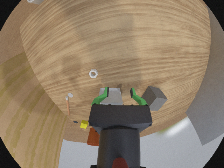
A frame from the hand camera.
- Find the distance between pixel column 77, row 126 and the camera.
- 2235 mm.
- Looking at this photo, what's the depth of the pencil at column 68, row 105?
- 242 mm.
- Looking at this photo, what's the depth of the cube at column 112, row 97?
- 186 mm.
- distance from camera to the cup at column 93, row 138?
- 303 mm.
